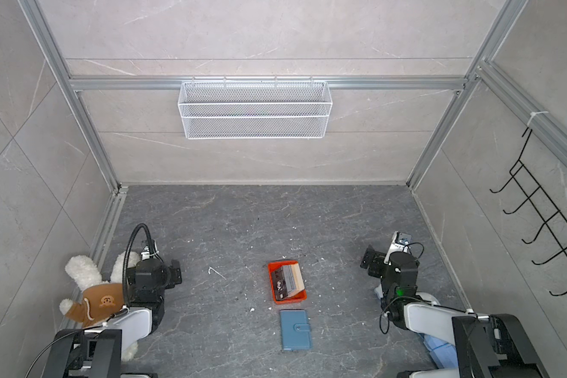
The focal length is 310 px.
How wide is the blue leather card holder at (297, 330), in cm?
8.7
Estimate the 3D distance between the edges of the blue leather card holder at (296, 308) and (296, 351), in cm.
11.4
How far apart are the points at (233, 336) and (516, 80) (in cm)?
99.6
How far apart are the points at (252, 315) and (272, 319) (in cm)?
5.7
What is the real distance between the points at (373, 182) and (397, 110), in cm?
32.2
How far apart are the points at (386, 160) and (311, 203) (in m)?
0.334
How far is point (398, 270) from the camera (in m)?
0.699
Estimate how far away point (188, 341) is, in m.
0.853
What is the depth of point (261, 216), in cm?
113.5
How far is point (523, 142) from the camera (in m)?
0.760
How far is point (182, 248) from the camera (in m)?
1.046
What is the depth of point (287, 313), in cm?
89.7
